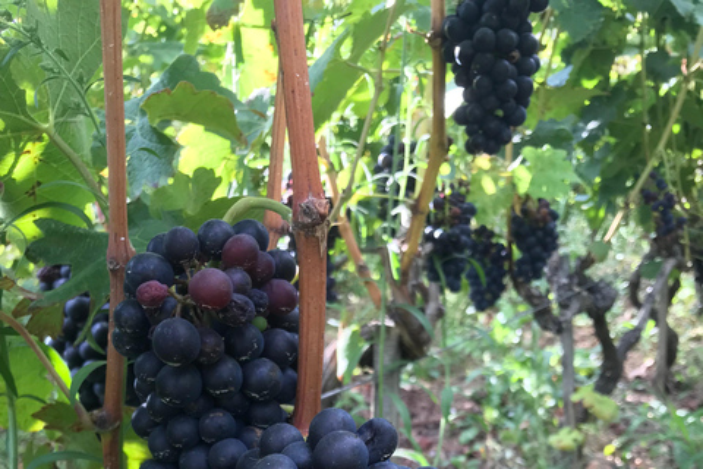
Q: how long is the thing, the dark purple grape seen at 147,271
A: 1.7 centimeters.
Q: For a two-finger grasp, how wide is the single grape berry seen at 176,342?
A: 1.6 centimeters.
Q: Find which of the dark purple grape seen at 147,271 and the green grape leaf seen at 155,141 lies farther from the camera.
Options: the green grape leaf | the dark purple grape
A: the green grape leaf
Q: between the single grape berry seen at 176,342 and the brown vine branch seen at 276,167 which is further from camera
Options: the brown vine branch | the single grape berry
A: the brown vine branch
